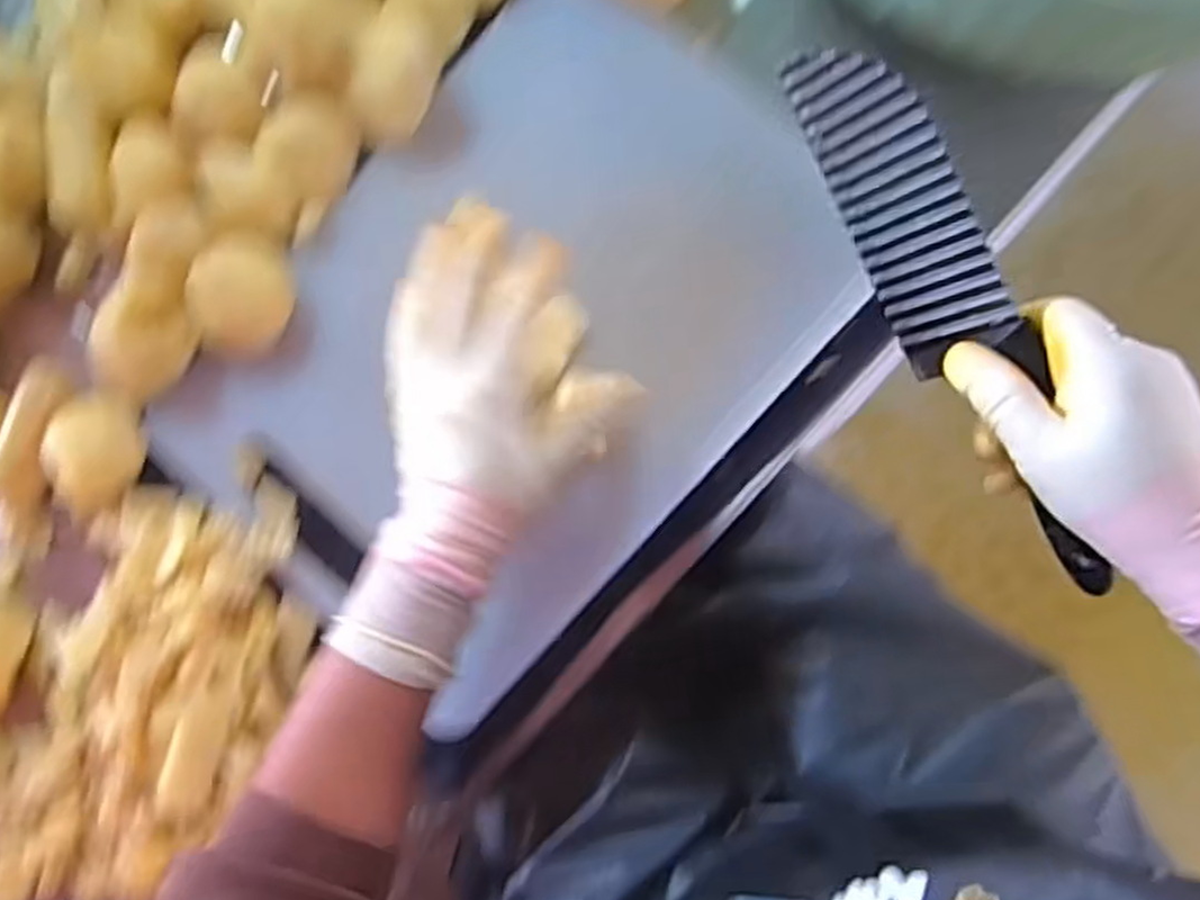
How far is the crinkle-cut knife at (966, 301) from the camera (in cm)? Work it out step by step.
Edge pixels: (825, 50), (1097, 597)
Actual size parallel to the image plane ≈ 26.4 cm
Size in the image = √((1097 − 825)² + (597 − 50)²) = 611 px
Focal length ≈ 860 px
Distance from the camera = focal length × actual size / size in the image = 860 × 26.4 / 611 = 37.2 cm
